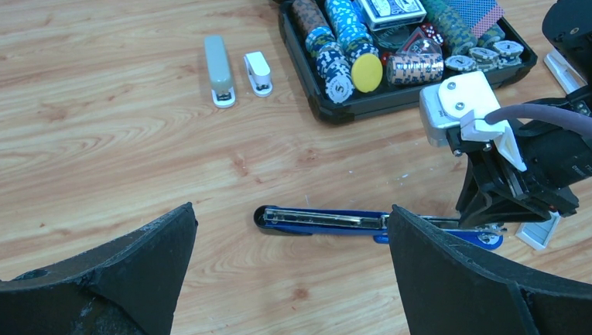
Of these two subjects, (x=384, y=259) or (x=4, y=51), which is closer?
(x=384, y=259)

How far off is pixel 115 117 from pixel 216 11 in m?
0.243

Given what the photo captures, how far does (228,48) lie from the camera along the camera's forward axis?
0.514 m

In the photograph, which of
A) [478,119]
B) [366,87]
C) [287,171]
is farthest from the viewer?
[366,87]

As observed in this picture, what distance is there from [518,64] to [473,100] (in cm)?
33.3

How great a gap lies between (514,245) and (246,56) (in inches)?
16.39

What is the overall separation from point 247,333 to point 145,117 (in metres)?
0.301

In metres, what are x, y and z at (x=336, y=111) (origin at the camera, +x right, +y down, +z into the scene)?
(0.050, -0.070, 0.418)

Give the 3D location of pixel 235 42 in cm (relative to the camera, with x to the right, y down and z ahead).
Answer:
(-9.4, -19.4, 52.1)

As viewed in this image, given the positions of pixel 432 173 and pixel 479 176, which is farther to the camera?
pixel 432 173

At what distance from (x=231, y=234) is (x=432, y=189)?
252mm

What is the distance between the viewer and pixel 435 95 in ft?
0.774

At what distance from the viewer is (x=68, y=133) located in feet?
1.397

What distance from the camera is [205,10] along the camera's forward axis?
552 millimetres

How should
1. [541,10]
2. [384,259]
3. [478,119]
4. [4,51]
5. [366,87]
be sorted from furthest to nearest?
1. [541,10]
2. [4,51]
3. [366,87]
4. [384,259]
5. [478,119]

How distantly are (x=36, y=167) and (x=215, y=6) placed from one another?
1.178 ft

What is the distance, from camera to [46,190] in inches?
15.27

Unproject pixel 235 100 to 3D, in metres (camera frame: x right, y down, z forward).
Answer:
(-0.084, -0.093, 0.466)

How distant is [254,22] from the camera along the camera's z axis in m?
0.544

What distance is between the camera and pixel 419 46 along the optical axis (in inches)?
18.96

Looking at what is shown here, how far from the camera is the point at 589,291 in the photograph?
62 mm

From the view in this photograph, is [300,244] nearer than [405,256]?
No

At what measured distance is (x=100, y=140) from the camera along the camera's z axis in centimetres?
42.4
